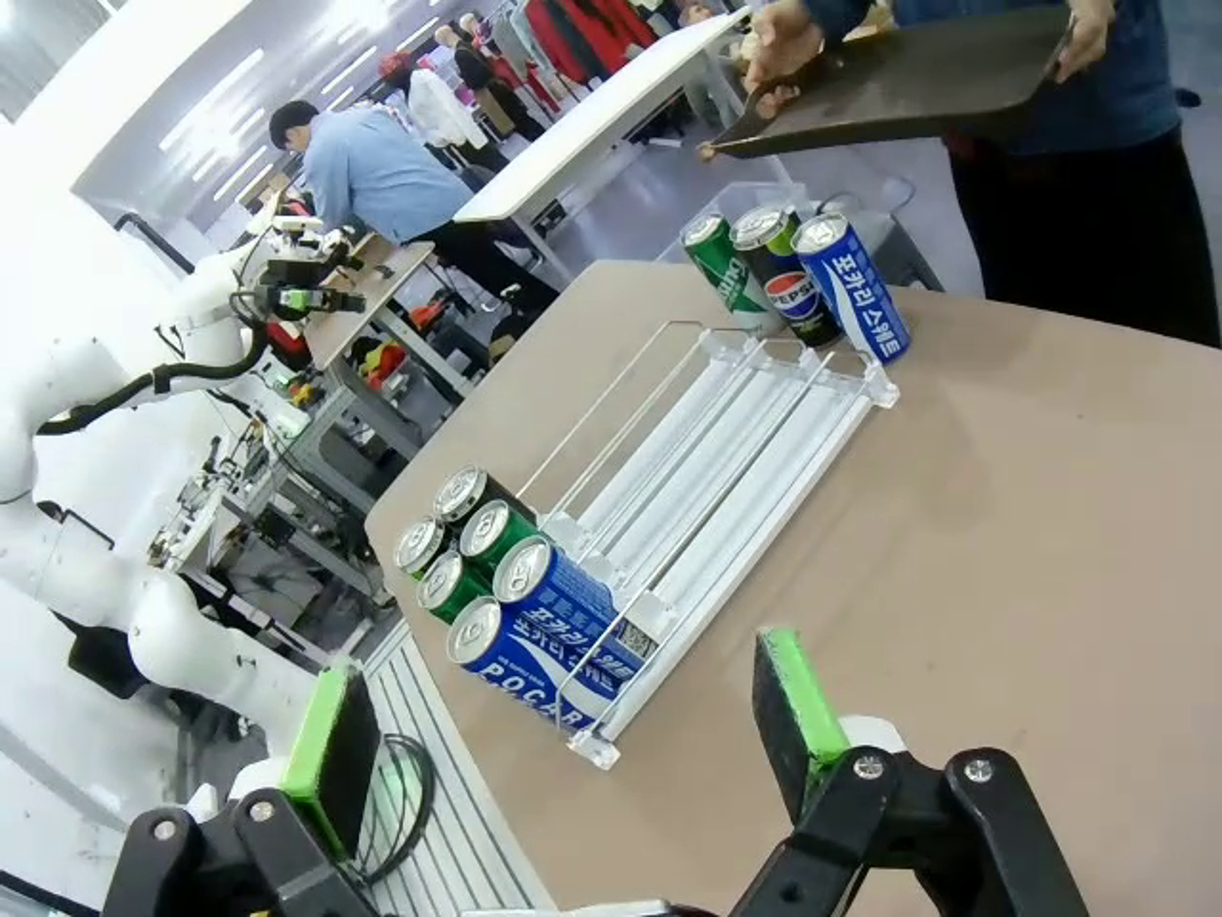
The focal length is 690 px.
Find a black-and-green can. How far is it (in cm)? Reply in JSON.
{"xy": [499, 526], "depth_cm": 51.4}
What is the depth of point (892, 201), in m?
2.250
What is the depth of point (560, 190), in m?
1.925
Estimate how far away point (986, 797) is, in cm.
8.4
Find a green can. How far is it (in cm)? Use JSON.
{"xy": [707, 239], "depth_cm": 62.2}
